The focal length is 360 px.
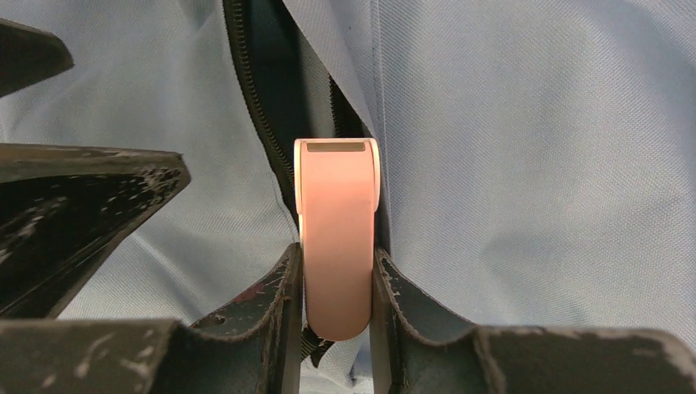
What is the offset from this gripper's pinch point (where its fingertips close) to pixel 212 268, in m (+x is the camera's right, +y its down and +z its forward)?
(-0.057, 0.010, 0.008)

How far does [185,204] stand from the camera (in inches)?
6.35

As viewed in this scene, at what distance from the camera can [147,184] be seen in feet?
0.342

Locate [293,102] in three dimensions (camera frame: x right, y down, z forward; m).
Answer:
(-0.022, -0.039, 0.143)

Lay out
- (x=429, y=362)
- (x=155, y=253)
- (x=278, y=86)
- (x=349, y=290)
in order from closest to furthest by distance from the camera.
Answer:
(x=429, y=362) → (x=349, y=290) → (x=278, y=86) → (x=155, y=253)

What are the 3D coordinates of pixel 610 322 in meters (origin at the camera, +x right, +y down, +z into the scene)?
(0.126, 0.059, 0.168)

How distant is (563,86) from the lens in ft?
0.500

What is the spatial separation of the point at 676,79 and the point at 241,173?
0.636 feet

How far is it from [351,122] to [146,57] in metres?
0.096

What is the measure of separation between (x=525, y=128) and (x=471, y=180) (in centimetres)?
3.3

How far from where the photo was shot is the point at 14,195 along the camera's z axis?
7.6 cm

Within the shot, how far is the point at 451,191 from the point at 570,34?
8.2 centimetres

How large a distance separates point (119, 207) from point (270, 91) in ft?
0.227

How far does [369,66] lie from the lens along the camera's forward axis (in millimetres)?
151

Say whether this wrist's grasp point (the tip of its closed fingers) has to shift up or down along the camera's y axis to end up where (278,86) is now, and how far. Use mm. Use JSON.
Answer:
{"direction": "up", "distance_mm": 65}

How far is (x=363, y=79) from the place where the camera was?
152 mm

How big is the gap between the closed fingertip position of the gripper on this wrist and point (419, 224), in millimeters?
45

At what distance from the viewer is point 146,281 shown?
0.553ft

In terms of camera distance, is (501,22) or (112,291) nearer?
(501,22)

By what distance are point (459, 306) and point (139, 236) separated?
0.526 ft

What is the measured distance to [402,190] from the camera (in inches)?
6.56

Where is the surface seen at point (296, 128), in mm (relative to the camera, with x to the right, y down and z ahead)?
(-21, -29, 145)

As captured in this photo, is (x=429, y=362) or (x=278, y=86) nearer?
(x=429, y=362)

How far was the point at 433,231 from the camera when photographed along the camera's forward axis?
172mm

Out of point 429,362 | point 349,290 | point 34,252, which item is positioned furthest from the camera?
point 349,290

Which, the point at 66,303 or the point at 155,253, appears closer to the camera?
the point at 66,303

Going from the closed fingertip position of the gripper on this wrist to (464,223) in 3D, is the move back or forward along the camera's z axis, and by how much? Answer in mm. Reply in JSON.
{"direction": "forward", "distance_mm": 22}
